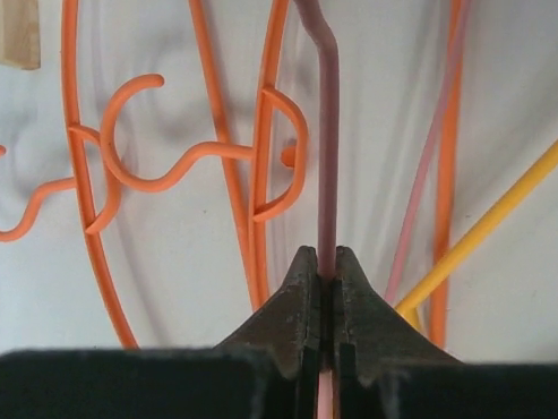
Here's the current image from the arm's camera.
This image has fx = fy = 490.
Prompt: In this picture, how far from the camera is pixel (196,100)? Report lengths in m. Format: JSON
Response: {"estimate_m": 0.272}

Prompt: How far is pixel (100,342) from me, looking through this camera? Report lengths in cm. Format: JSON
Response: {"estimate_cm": 31.1}

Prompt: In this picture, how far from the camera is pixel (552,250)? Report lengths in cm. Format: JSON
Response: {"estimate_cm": 18.6}

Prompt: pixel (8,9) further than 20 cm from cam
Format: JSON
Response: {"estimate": true}

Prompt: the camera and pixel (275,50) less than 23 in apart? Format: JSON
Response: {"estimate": true}

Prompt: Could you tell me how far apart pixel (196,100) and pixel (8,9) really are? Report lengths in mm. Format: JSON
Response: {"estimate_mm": 158}

